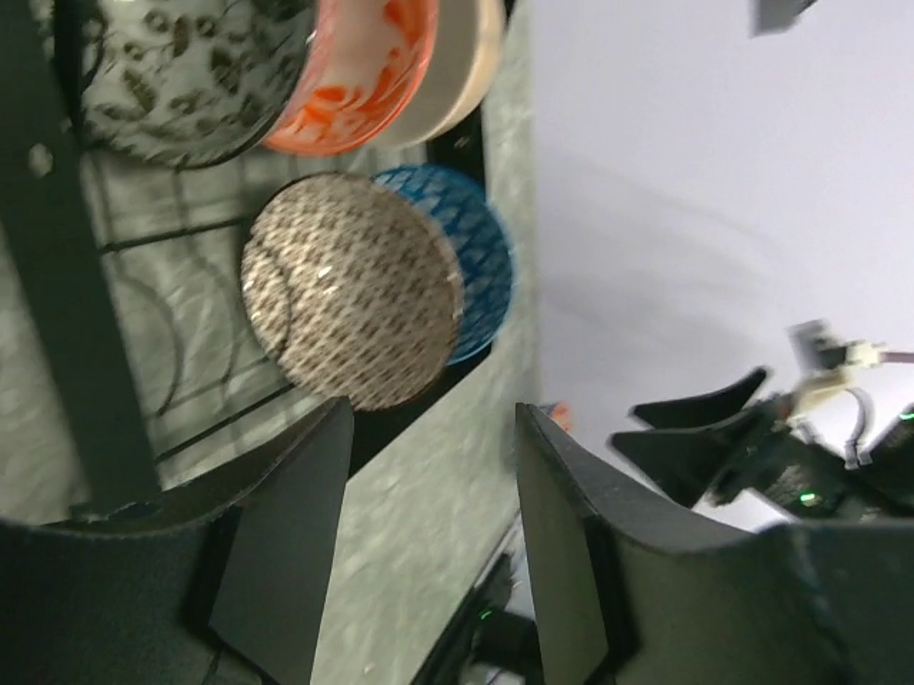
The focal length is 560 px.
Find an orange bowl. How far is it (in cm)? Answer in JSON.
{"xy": [379, 43], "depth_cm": 26.5}
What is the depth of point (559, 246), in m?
0.713
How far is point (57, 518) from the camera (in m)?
0.223
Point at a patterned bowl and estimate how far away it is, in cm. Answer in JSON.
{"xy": [439, 191], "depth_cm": 31.2}
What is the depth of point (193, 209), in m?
0.263
